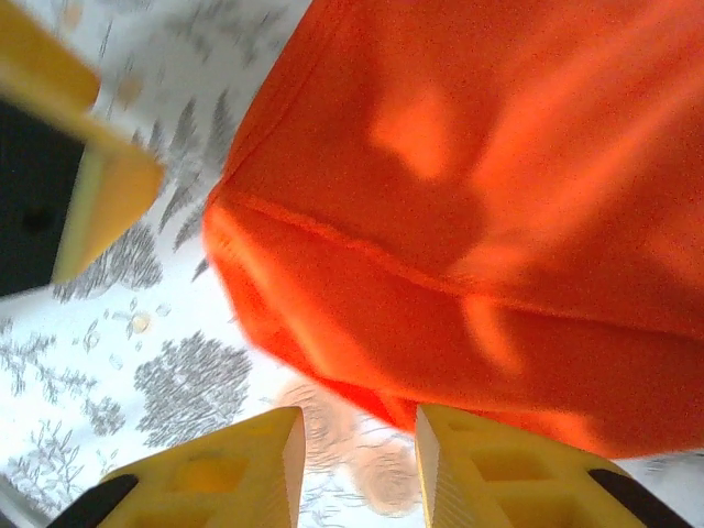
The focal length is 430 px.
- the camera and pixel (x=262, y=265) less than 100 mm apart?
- Nope.
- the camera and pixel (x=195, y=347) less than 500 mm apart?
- Yep.
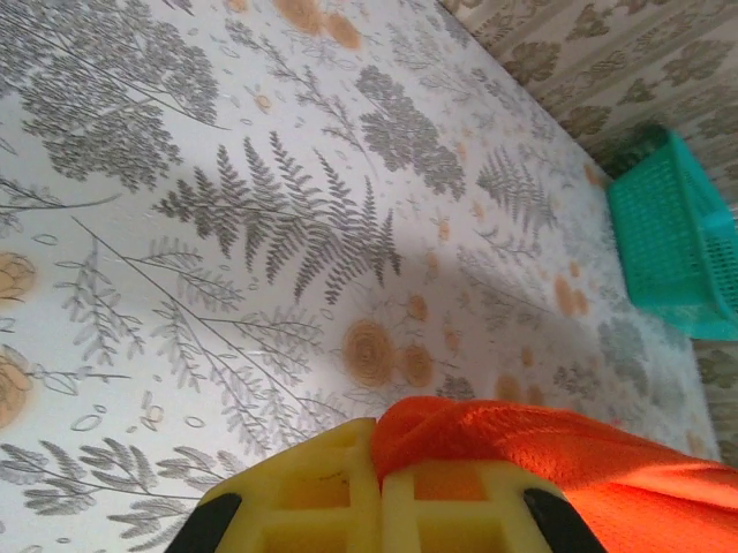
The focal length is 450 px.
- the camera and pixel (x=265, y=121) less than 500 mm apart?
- Yep.
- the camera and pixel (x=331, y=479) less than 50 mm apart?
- Nope.
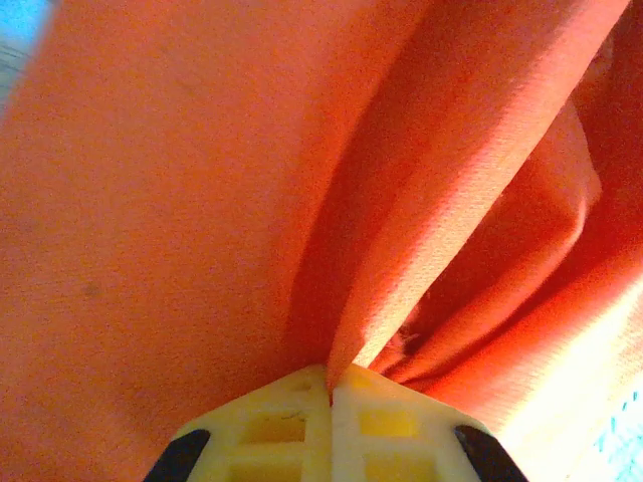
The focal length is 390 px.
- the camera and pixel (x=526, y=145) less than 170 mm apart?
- Yep.
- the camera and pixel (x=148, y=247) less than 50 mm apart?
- Nope.
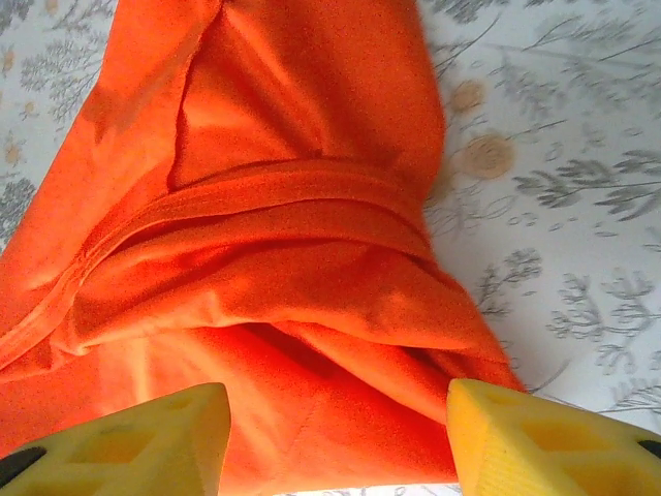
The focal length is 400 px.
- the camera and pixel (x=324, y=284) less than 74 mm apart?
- Nope.
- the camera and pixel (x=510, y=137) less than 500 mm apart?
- Yep.
